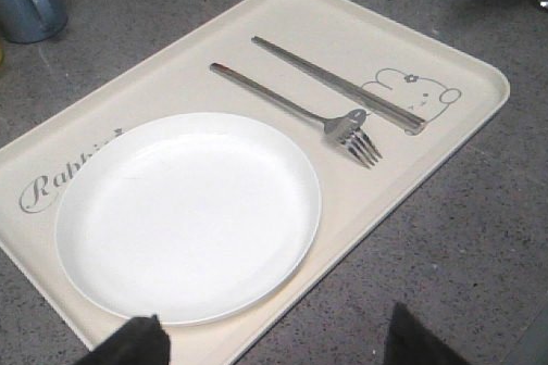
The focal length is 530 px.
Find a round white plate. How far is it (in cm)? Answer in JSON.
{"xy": [186, 219], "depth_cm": 38.2}
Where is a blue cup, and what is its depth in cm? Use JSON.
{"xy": [27, 19], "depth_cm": 50.8}
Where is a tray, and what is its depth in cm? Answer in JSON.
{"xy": [12, 189], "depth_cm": 41.5}
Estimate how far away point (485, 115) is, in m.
0.42
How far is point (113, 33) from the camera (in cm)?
53.4
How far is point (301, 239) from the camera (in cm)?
35.9
